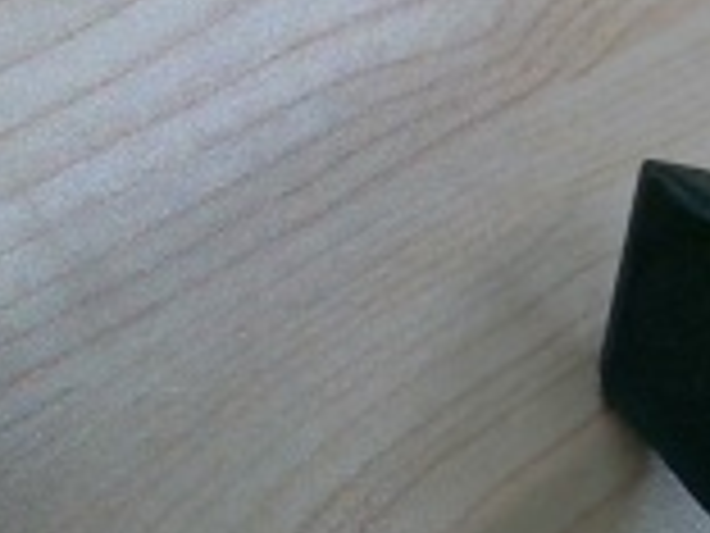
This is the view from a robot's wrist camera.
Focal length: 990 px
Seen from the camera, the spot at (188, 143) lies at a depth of 11.5 cm.
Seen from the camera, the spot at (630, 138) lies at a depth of 12.7 cm.
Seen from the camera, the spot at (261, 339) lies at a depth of 10.8 cm.
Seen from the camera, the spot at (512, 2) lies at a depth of 13.1 cm.
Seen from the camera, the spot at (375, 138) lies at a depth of 12.0 cm.
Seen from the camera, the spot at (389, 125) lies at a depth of 12.1 cm.
